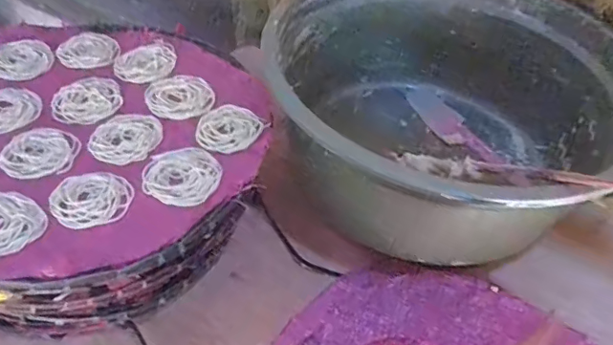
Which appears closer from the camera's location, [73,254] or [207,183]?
[73,254]

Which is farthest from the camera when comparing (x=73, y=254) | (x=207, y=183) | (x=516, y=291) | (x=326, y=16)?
(x=326, y=16)

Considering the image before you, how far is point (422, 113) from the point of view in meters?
0.797

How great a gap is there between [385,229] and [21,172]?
390 millimetres

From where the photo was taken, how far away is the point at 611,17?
27.26 inches

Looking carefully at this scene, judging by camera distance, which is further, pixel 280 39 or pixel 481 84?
pixel 481 84

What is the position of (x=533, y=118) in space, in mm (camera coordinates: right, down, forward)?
(310, -73, 764)

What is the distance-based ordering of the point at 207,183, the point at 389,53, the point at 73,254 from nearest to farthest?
the point at 73,254, the point at 207,183, the point at 389,53

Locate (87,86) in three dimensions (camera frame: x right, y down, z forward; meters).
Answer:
(-0.252, -0.099, 0.602)

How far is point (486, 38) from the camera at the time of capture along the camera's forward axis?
31.34 inches

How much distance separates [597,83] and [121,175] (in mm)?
564

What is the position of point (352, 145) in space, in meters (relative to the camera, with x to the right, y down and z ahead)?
(0.044, -0.026, 0.529)

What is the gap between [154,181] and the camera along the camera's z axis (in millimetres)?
501

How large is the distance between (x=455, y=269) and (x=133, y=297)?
348mm

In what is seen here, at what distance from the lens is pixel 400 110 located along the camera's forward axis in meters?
0.803

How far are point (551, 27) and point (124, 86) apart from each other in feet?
1.799

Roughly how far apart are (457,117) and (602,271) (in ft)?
0.929

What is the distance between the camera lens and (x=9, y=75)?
617 millimetres

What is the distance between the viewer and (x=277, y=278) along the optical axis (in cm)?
57.4

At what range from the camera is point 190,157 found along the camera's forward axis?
1.760 ft

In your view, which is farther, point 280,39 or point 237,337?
point 280,39

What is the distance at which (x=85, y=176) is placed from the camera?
49.9 cm

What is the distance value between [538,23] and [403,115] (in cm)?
20.9
